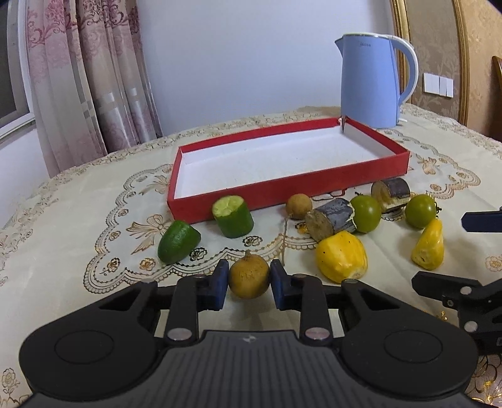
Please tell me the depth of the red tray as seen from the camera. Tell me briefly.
About 252 millimeters from the camera.
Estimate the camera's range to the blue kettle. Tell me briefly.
I'd say 429 millimeters.
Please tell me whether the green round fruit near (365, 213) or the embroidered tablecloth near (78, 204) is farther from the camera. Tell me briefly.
I'd go with the embroidered tablecloth.
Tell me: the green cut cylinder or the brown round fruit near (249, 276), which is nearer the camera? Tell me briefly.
The brown round fruit is closest.
